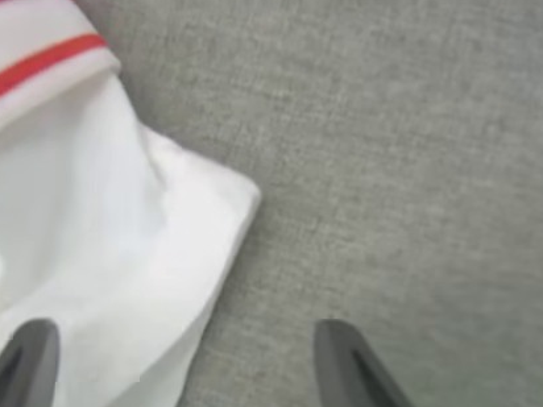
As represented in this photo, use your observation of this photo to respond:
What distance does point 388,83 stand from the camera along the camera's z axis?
14.6 centimetres

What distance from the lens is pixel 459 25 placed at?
0.491 ft

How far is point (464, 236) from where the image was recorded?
0.446 ft

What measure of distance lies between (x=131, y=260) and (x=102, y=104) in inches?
1.20

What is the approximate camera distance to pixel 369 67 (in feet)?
0.482

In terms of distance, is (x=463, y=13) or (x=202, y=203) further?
(x=463, y=13)

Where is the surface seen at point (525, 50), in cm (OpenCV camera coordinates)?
(5.2, -3.1, 14.7)

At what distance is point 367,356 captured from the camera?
0.317ft

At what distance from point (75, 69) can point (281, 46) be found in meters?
0.049

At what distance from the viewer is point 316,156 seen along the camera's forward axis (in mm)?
141

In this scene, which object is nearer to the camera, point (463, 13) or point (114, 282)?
point (114, 282)

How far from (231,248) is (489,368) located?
55mm

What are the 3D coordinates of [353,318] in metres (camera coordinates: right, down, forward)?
(0.016, 0.023, 0.132)

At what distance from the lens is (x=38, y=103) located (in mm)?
113

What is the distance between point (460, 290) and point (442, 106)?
39 millimetres

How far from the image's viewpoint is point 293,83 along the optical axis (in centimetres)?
14.6

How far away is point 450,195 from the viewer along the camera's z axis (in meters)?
0.138

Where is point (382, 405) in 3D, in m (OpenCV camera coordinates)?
(0.015, 0.028, 0.089)

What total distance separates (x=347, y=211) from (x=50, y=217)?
0.060m

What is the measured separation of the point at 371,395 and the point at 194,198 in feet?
0.176
